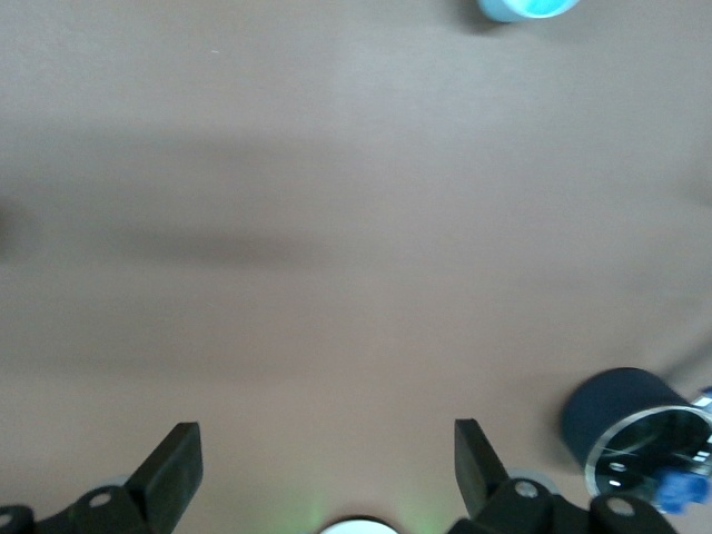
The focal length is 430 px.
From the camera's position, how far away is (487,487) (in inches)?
4.43

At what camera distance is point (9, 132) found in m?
0.43

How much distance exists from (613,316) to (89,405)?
686 mm

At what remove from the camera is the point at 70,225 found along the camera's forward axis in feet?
1.55

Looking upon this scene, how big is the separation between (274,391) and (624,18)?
1.874 feet

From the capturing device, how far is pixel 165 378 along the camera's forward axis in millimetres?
547

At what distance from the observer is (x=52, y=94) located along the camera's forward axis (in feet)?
1.40

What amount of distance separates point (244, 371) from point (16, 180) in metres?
0.33

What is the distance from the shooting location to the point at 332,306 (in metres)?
0.52

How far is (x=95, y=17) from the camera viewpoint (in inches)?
15.90

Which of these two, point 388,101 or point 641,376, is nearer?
point 388,101

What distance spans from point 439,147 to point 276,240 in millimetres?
208

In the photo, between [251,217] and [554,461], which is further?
[554,461]

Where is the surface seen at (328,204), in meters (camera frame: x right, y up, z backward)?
(-0.033, 0.072, -0.478)

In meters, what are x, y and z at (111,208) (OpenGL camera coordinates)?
(-0.270, 0.066, -0.468)

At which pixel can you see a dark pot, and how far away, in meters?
[622, 417], 0.503 meters

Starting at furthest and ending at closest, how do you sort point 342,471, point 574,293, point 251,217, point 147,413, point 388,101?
point 342,471
point 147,413
point 574,293
point 251,217
point 388,101

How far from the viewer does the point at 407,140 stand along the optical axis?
18.02 inches
